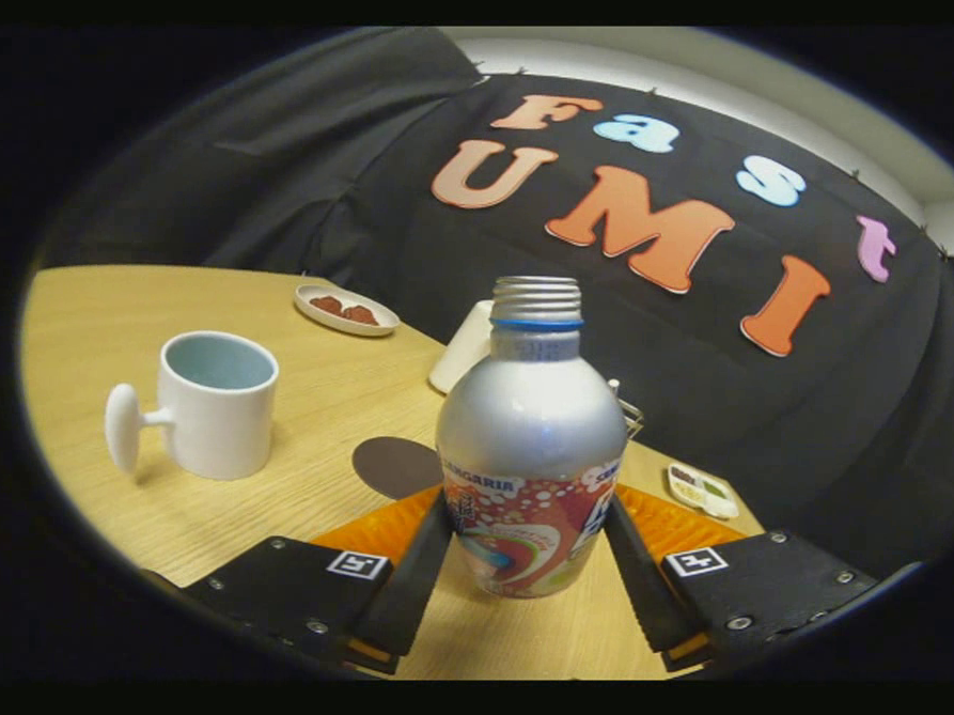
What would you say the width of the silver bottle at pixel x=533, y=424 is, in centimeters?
My estimate is 5.9 cm.
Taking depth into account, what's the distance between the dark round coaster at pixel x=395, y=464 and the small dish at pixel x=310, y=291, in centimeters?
That's roughly 44.0 cm.
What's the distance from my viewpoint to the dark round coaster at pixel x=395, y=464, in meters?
The dark round coaster at pixel x=395, y=464 sits about 0.273 m away.
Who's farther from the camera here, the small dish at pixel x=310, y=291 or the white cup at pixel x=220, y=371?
That would be the small dish.
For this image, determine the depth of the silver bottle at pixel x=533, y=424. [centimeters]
9.6 cm or so.
